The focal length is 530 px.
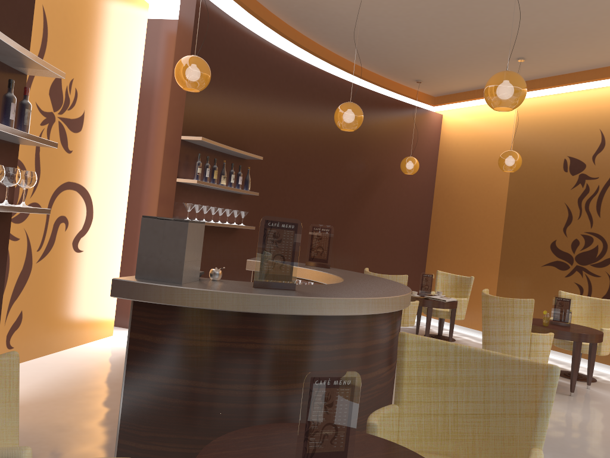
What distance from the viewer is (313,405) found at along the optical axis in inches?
67.4

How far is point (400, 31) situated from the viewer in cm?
653

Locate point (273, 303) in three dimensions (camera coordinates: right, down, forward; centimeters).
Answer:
(-17, 39, 278)

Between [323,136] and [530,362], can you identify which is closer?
[530,362]

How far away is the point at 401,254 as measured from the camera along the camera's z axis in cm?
930

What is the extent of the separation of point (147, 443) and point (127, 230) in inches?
162

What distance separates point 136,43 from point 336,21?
7.77ft

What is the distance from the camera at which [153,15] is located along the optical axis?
21.6 ft

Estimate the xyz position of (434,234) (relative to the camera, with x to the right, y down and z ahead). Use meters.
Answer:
(2.35, 0.09, 9.60)

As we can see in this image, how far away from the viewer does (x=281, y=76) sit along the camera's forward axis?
710 cm

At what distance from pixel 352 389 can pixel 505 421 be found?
1034 millimetres

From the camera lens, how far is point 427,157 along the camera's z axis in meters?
9.52

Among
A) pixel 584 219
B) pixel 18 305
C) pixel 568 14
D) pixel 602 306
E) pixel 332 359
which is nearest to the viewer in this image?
pixel 332 359

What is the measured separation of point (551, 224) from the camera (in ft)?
25.6

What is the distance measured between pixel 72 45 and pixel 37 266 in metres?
2.05

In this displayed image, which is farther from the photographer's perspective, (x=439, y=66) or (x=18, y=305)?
(x=439, y=66)

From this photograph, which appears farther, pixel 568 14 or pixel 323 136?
pixel 323 136

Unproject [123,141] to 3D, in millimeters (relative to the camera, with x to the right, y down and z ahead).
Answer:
(-2000, -969, 5824)

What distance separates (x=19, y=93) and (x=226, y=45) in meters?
3.17

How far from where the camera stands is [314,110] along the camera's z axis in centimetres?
772

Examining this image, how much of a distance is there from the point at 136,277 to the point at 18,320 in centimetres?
241

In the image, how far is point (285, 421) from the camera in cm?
289

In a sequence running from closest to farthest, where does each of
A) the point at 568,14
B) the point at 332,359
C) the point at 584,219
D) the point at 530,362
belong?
1. the point at 530,362
2. the point at 332,359
3. the point at 568,14
4. the point at 584,219
